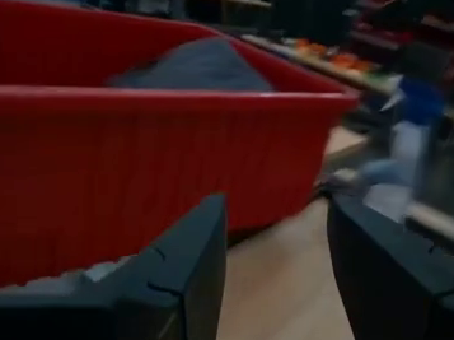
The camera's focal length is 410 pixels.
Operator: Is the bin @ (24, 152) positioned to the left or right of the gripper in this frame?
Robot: left
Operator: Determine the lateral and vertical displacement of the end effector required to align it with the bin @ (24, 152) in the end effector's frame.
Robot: 18.8 cm left, 6.4 cm down
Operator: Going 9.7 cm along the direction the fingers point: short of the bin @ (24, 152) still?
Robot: yes
